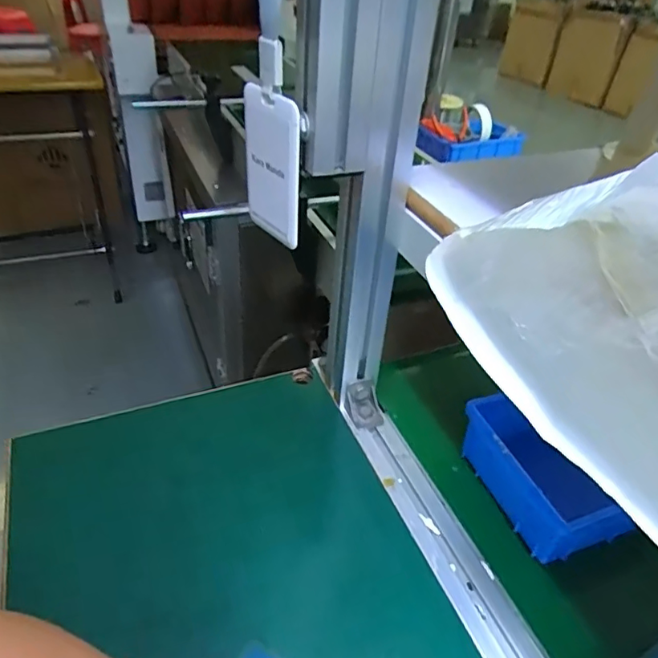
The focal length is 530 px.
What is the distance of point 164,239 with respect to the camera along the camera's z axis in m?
1.84

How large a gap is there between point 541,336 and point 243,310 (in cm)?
99.4

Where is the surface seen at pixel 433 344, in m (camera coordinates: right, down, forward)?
(0.133, 0.020, 0.677)

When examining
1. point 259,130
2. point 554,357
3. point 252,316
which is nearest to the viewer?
point 554,357

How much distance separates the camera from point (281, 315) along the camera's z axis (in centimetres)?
114.9

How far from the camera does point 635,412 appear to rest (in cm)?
21.5

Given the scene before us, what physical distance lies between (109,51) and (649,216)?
137.7 cm

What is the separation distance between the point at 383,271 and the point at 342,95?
0.510 ft

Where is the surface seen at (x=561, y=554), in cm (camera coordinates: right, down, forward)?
(18.3, 17.7, 41.8)

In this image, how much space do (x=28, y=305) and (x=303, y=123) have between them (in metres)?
1.50

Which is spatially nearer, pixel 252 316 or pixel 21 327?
pixel 252 316

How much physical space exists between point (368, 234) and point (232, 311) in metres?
0.83

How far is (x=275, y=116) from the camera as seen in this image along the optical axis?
36.5 centimetres

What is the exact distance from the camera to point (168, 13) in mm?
1177

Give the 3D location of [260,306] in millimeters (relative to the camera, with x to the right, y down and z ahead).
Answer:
(-147, -49, 1137)

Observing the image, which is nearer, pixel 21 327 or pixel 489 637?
pixel 489 637

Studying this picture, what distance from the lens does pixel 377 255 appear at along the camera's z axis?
0.45 m

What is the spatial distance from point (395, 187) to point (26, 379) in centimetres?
161.2

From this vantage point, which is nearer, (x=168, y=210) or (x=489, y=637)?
(x=489, y=637)

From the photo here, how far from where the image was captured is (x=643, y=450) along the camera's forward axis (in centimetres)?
21.1

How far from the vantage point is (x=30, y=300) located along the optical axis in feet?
5.16

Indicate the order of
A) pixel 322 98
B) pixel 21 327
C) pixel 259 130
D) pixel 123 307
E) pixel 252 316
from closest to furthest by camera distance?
pixel 322 98 → pixel 259 130 → pixel 252 316 → pixel 21 327 → pixel 123 307

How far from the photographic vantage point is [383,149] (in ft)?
1.27
